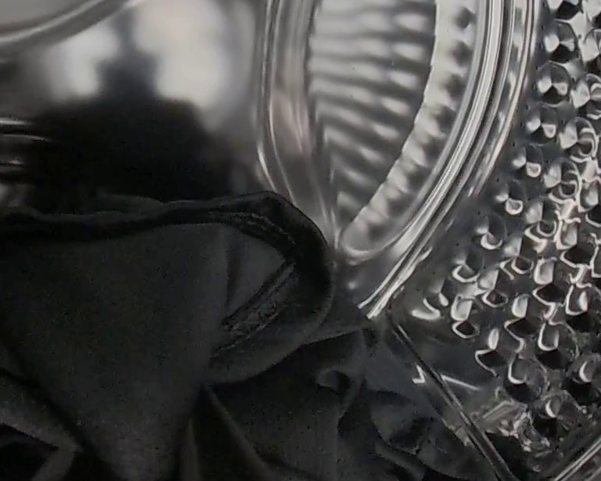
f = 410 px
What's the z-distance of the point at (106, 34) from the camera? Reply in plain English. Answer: The camera is separated from the point at (106, 34) by 0.123 m.
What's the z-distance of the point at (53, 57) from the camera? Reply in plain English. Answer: The camera is separated from the point at (53, 57) by 0.119 m.
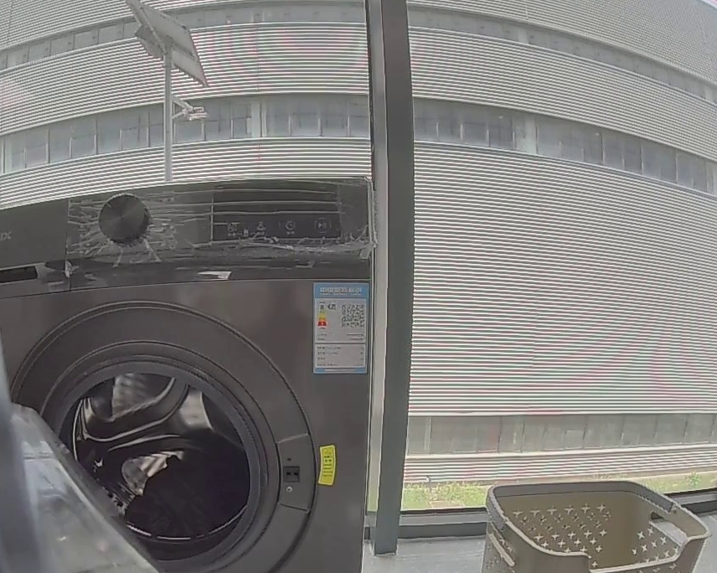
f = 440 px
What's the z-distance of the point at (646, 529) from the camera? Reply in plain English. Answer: The camera is separated from the point at (646, 529) by 0.718 m.
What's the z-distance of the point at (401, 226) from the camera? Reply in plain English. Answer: The camera is separated from the point at (401, 226) by 1.067 m.
